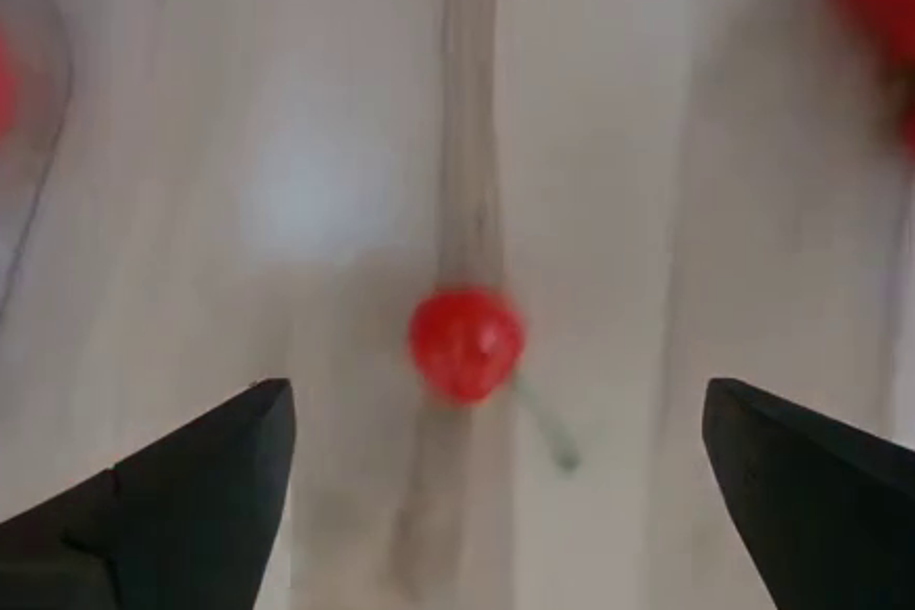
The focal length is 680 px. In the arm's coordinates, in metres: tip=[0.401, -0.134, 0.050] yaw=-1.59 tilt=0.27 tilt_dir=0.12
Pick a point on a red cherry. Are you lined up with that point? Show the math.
Red cherry: pixel (464, 322)
Spot straight below the gripper: (510, 363)
Offset right in the image ≈ -0.010 m
Offset up in the image ≈ 0.009 m
Image right, in the arm's axes = (cos(yaw), sin(yaw)) = (cos(-1.59), sin(-1.59)) = (-0.019, -1.000)
Image up, in the arm's axes = (-sin(yaw), cos(yaw)) = (1.000, -0.019)
Move = offset right · image right + offset up · image up = -0.010 · (-0.019, -1.000) + 0.009 · (1.000, -0.019) = (0.009, 0.010) m
New position = tip + move = (0.401, -0.134) + (0.009, 0.010) = (0.410, -0.124) m
Distance to move = √(0.009² + 0.010²) = 0.013 m
Lined up (within 0.02 m)? 0.013 < 0.02, so yes
